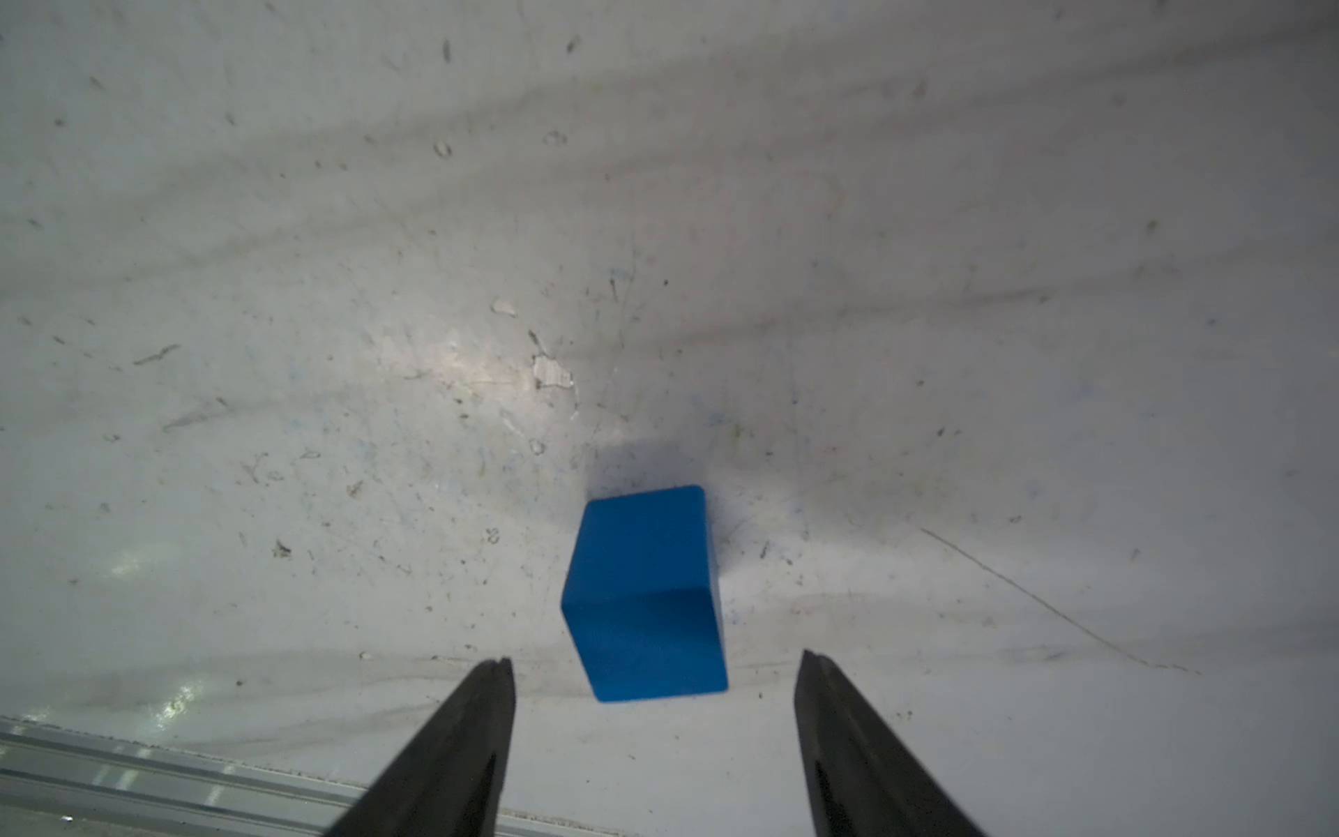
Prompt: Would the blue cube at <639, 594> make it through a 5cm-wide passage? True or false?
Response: true

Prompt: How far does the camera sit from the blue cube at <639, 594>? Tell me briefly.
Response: I'd say 8.9cm.

